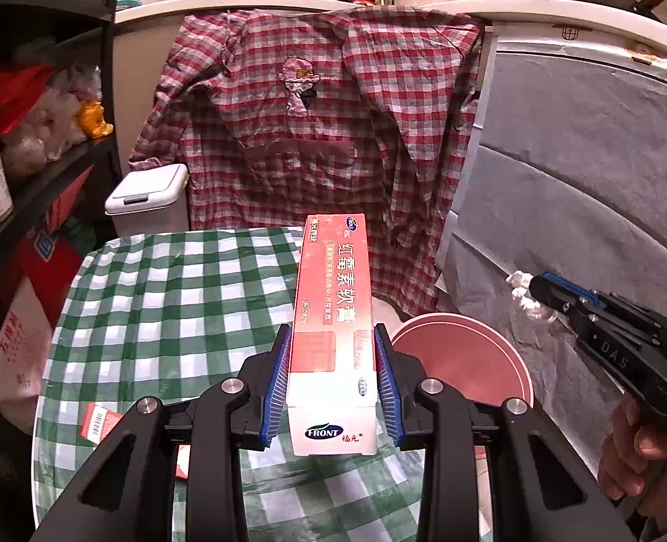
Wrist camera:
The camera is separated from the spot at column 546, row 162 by 330mm.
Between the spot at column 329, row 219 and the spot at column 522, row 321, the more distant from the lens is the spot at column 522, row 321.
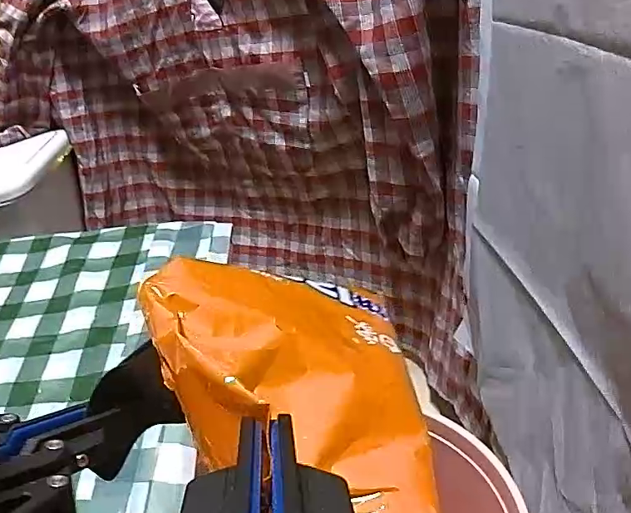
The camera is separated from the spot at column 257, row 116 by 693mm.
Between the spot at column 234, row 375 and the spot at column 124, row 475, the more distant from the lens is the spot at column 124, row 475.
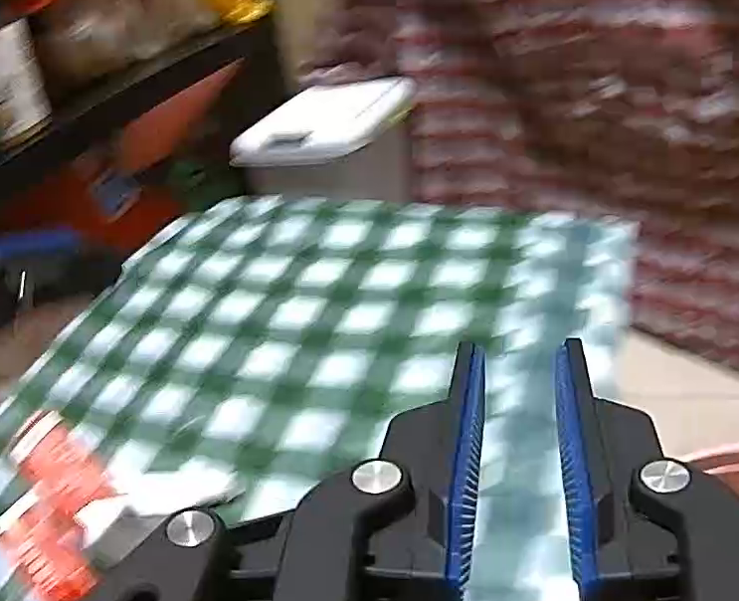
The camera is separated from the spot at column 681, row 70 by 559mm.
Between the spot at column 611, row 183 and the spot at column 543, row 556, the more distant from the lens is the spot at column 611, row 183.
